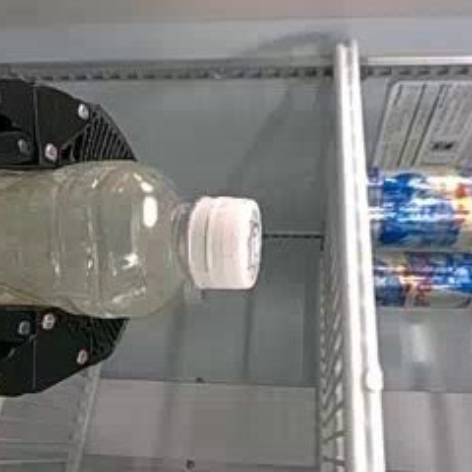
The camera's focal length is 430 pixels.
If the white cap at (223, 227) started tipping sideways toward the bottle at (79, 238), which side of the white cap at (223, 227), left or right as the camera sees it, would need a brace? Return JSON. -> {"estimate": "left"}
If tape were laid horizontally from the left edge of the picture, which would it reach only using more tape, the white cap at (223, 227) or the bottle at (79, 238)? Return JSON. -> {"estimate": "the white cap"}
